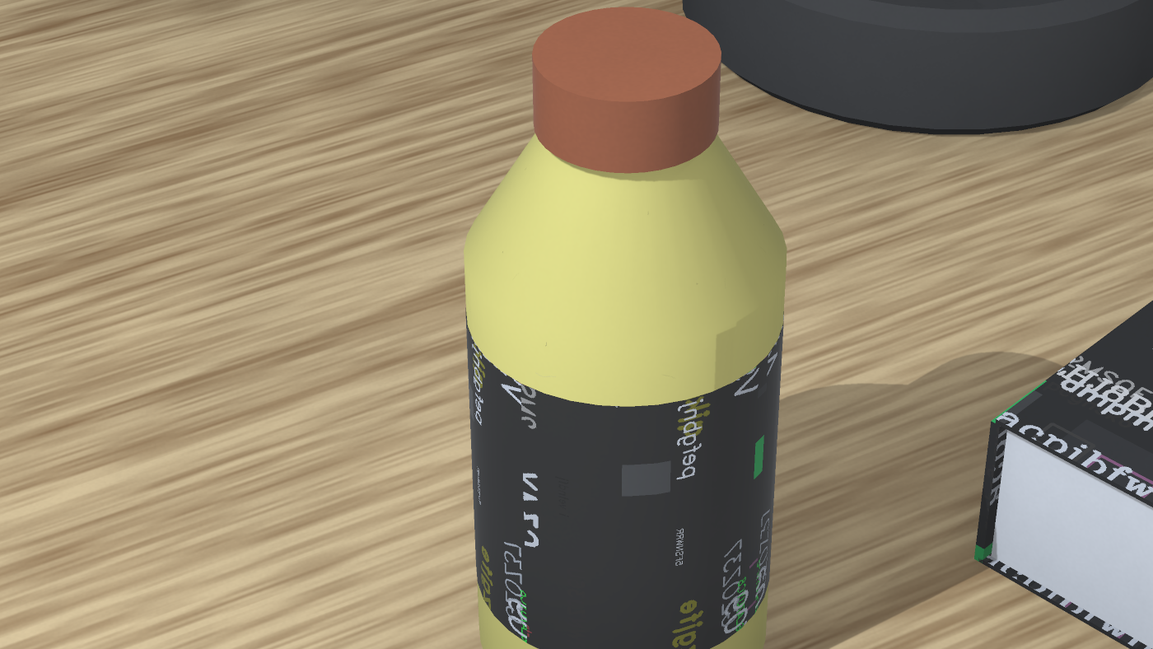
(1) Is the bottle at (624, 355) farther from the camera than point (975, 159)?
a. No b. Yes
Solution: a. No
(2) Is point (660, 106) farther from the camera than point (910, 301)?
a. No b. Yes
Solution: a. No
(3) Is point (109, 239) farther from the camera than point (579, 428)?
a. No b. Yes
Solution: b. Yes
(4) Is point (729, 455) farther from the camera than point (456, 274)?
a. No b. Yes
Solution: a. No
(5) Now find how far point (660, 106) is from the bottle at (624, 355).
a. 4.1 cm b. 2.2 cm
Solution: a. 4.1 cm
(6) Distance between point (456, 274) and point (975, 159) please
a. 7.7 cm b. 13.3 cm
Solution: b. 13.3 cm
